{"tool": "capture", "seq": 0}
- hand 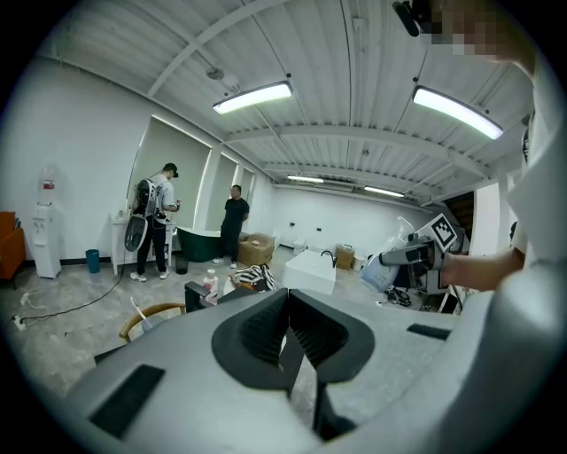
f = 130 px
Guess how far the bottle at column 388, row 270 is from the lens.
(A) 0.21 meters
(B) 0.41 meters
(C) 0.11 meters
A

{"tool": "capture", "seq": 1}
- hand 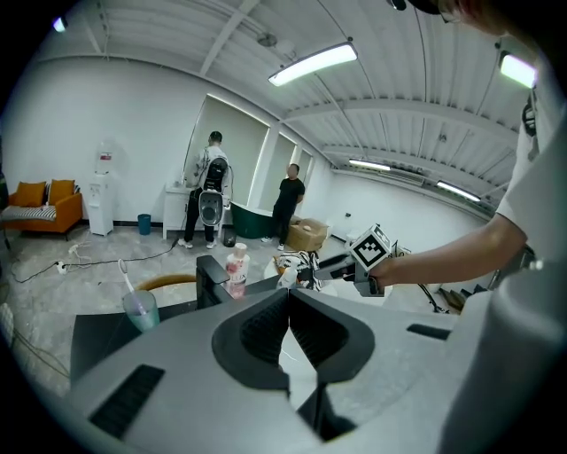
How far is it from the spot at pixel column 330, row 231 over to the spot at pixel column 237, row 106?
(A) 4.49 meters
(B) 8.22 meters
A

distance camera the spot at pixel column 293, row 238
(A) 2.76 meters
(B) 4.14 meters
A

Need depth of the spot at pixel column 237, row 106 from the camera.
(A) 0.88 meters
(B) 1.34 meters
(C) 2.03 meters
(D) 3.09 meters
C

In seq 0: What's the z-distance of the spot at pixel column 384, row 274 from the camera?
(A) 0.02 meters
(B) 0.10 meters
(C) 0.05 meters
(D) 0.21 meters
D

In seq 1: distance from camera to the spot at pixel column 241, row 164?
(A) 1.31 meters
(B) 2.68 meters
B

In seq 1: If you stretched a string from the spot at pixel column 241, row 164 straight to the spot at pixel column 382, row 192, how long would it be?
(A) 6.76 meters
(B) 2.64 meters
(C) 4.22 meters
C

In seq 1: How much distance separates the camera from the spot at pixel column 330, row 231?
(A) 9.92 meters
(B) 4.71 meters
B

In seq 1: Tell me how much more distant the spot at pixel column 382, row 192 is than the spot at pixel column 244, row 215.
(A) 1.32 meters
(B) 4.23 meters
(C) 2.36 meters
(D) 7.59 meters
A

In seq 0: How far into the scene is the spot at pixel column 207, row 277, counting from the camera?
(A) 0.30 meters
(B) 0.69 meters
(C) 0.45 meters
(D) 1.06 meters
C

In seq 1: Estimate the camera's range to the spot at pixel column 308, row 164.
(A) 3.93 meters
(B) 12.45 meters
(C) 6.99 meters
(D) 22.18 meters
A

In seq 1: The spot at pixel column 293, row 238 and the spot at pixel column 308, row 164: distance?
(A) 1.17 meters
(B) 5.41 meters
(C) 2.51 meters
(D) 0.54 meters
C

